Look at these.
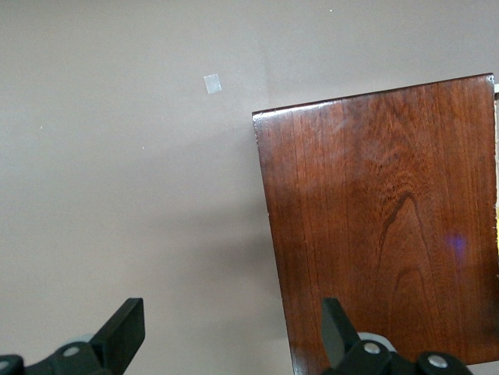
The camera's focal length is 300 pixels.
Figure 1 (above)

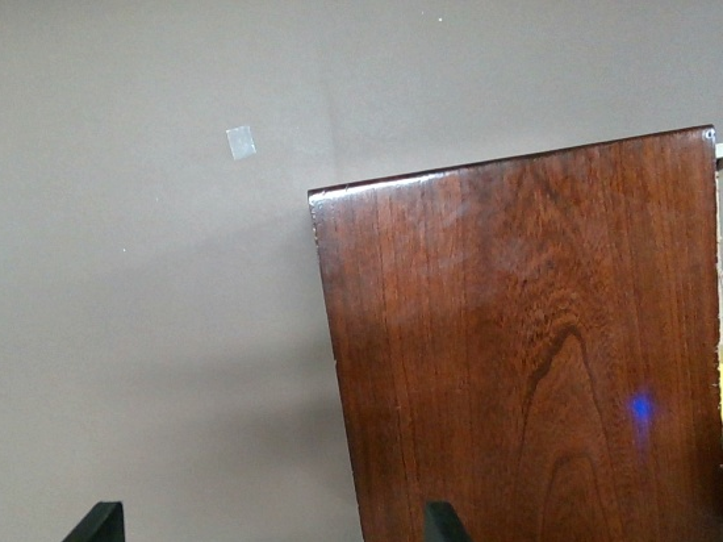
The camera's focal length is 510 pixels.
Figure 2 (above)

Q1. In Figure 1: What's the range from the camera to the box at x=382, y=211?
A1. Relative to the camera, the box at x=382, y=211 sits at a depth of 33.4 cm.

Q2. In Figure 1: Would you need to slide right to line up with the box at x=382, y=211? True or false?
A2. true

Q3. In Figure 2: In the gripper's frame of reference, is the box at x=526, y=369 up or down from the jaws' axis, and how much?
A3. The vertical component of the box at x=526, y=369's offset from the gripper axis, in the wrist image, is 1.5 cm up.

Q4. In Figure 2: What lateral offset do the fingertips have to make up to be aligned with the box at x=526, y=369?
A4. To line the gripper up with the box at x=526, y=369, it needs to move 15.5 cm right.

